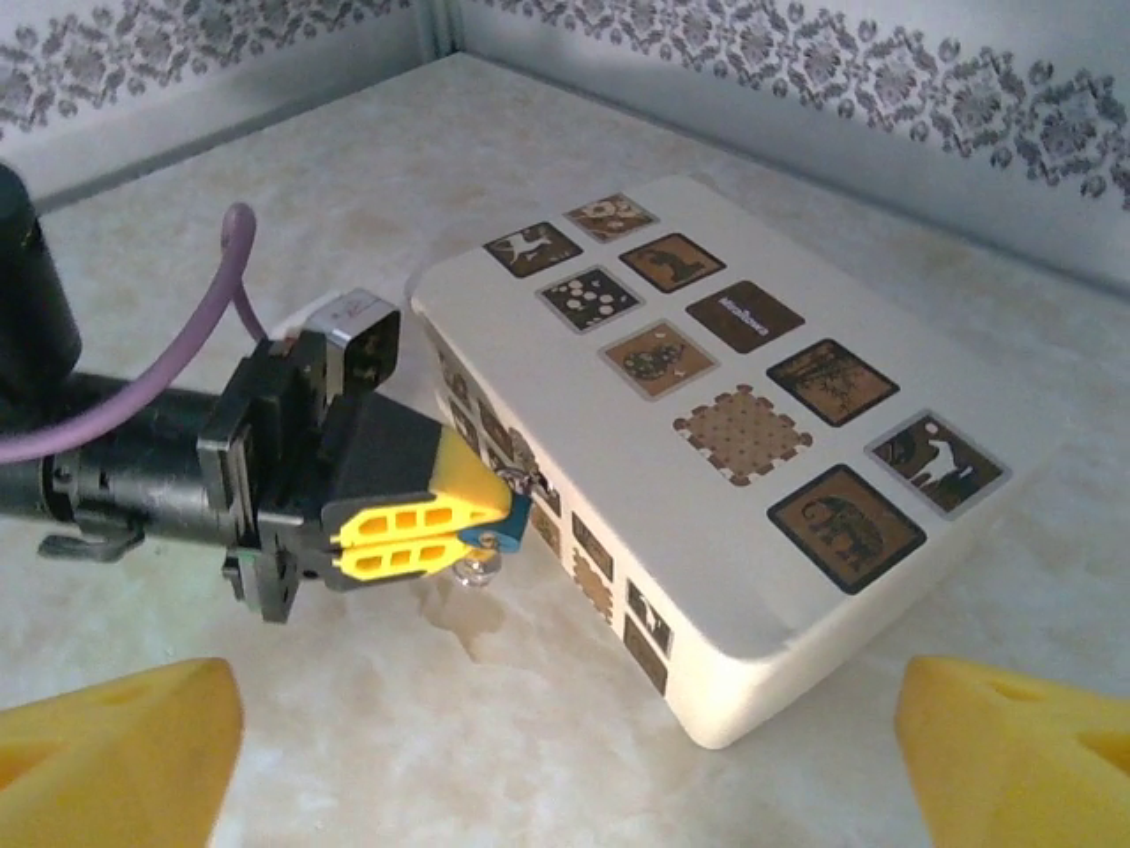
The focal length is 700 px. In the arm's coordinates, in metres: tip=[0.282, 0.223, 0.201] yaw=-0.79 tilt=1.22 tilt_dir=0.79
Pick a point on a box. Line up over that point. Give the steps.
Box: pixel (753, 594)
Going straight down, the gripper lands: below the picture
Error right in the picture ≈ 0.054 m
Error up in the picture ≈ 0.074 m
Picture right, in the arm's axes = (cos(yaw), sin(yaw)) = (cos(-0.79), sin(-0.79)) = (0.704, -0.710)
Picture up, in the arm's axes = (-sin(yaw), cos(yaw)) = (0.710, 0.704)
Move = error right × picture right + error up × picture up = 0.054 × (0.704, -0.710) + 0.074 × (0.710, 0.704) = (0.091, 0.014) m
Goal = tip + move = (0.282, 0.223) + (0.091, 0.014) = (0.373, 0.237) m
Length of the move = √(0.091² + 0.014²) = 0.092 m
Lined up to begin with (within 0.02 m)? 0.092 ≥ 0.02, so no
